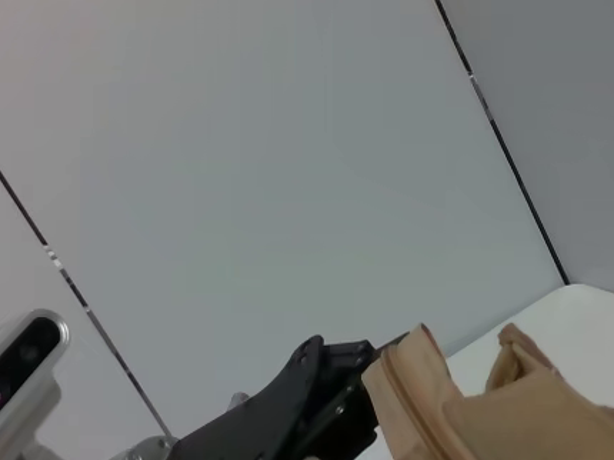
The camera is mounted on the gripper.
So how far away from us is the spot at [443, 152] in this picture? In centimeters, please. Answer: 80.8 centimeters.
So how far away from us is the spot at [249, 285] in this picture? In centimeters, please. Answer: 78.7 centimeters.
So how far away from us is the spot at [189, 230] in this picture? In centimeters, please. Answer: 76.7 centimeters.
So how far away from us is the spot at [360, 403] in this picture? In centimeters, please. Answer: 33.2 centimeters.
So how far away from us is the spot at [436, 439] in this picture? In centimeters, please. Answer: 24.6 centimeters.
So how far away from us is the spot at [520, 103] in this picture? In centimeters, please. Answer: 75.0 centimeters.
